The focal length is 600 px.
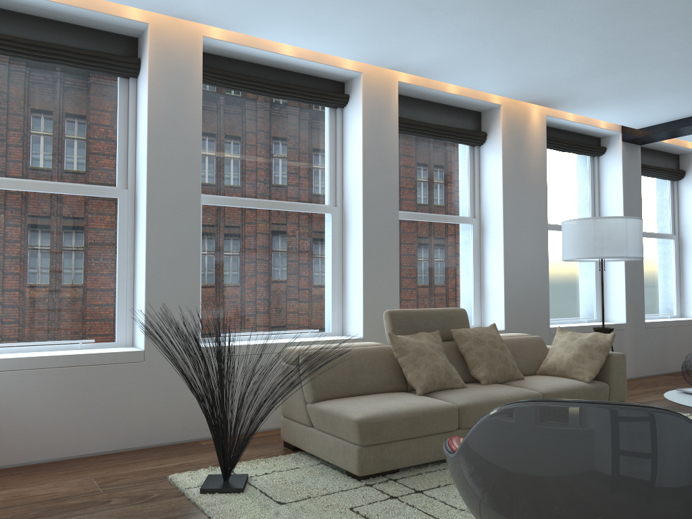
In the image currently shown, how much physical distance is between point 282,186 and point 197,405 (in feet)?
6.51

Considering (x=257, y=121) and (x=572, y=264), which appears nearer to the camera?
(x=257, y=121)

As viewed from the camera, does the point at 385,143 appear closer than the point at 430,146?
Yes

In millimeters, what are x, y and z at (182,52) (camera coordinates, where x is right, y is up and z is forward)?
(-1206, 1524, 4411)

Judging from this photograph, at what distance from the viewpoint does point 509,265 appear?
20.3 ft

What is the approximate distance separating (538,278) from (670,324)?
260 centimetres

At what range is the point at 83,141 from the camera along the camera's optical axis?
14.3 feet

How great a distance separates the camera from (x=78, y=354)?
13.0 feet

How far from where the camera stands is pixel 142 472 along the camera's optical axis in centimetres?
361

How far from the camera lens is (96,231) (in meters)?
4.36

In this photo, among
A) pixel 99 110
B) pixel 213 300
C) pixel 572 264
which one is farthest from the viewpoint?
pixel 572 264

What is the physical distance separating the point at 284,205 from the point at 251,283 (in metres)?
0.74

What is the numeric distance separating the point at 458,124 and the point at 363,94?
1.42 m

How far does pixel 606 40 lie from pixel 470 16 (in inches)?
47.2

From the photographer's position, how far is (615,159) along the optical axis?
7.40m

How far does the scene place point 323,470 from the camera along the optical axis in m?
3.58

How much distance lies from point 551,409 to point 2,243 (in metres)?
3.84

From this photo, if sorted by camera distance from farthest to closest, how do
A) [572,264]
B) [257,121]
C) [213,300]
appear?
[572,264] > [257,121] > [213,300]

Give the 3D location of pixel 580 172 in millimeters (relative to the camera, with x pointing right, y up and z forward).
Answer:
(2929, 1083, 7476)

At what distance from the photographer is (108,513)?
9.67 ft

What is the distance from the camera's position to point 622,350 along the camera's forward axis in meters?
7.16

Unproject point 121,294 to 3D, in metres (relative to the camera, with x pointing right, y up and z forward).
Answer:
(-1.65, -0.26, 4.42)

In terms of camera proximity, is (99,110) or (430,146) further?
(430,146)
